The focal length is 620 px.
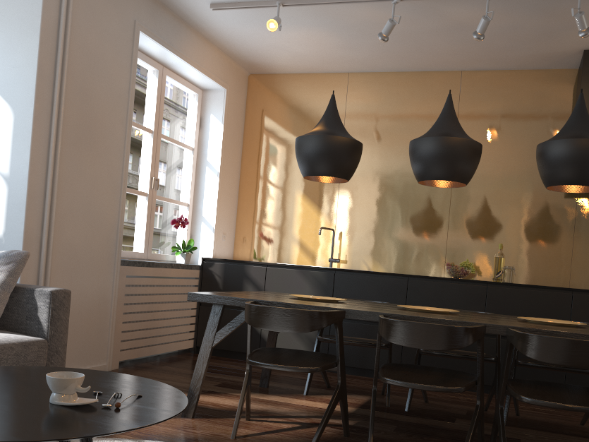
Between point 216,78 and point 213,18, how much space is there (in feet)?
2.55

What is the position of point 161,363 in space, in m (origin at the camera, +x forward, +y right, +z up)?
(4.99, -1.07, -1.15)

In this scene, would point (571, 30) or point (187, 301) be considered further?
point (187, 301)

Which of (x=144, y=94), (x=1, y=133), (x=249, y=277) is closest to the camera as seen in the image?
(x=1, y=133)

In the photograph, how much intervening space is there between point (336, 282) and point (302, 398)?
1.41 meters

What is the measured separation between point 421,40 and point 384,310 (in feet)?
9.13

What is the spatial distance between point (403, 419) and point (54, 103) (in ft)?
9.36

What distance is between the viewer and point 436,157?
342cm

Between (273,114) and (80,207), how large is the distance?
8.82ft

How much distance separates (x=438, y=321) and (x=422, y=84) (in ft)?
11.4

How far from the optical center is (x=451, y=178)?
3.43 m

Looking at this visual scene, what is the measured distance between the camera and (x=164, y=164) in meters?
52.6

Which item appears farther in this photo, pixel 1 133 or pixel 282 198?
pixel 282 198

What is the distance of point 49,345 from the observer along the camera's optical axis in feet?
10.3

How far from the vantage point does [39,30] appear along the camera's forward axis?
151 inches

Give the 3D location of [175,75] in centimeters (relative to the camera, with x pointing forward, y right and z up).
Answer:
(568, -104, 128)

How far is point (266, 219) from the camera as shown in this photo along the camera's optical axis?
20.7 feet

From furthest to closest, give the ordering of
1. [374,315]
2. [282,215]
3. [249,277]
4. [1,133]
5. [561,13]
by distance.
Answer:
1. [282,215]
2. [249,277]
3. [561,13]
4. [1,133]
5. [374,315]

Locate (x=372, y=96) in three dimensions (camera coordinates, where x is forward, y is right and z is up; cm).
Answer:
(606, 75, 118)

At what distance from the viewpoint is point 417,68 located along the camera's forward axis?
585 centimetres

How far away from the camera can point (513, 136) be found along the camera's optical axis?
18.3 feet

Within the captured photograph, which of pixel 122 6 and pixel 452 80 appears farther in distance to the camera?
pixel 452 80

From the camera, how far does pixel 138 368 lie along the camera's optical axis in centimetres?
468
